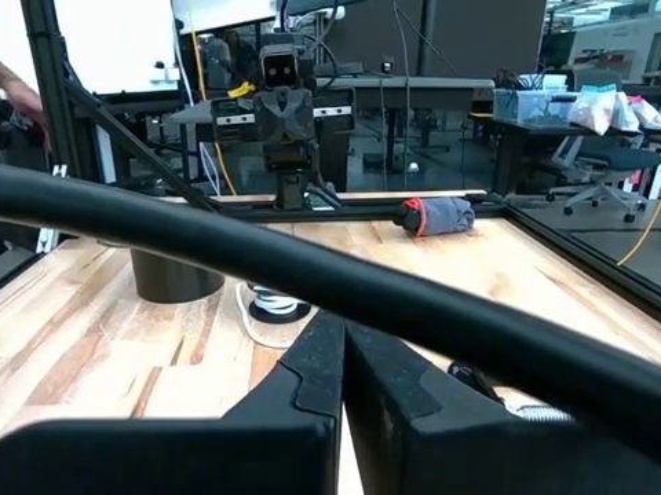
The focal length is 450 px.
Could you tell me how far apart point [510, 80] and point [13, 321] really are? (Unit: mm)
2566
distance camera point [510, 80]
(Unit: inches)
95.9
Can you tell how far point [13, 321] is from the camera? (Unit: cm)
44.4
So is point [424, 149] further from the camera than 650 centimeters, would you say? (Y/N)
N.
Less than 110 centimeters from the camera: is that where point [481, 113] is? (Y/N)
N.
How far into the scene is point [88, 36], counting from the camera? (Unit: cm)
248.5
